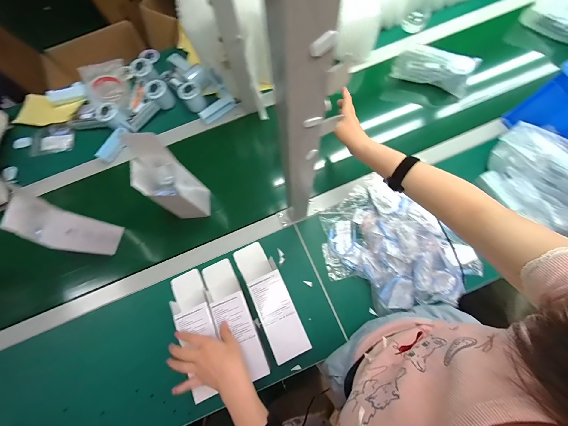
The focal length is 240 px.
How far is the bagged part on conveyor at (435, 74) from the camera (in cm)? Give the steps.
Edges: (398, 56), (468, 78)
Actual span ≈ 19.9 cm
Span in pixels = √((468 - 398)² + (78 - 56)²) = 73 px
Distance from the camera = focal length · actual span / span in pixels = 240 · 19.9 / 73 = 65.4 cm
